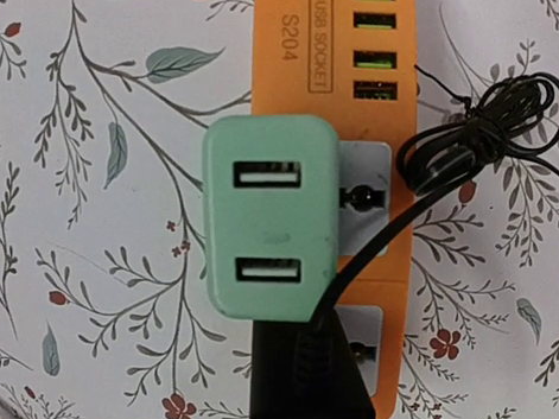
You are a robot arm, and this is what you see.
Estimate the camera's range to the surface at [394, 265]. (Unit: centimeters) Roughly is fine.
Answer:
12 centimeters.
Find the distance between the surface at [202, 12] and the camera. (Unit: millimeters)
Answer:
146 millimeters.
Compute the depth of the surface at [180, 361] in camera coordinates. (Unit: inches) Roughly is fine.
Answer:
6 inches.
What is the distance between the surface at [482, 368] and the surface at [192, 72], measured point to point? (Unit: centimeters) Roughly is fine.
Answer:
17 centimeters.
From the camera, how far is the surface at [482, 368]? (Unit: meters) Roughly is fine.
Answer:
0.15 meters.
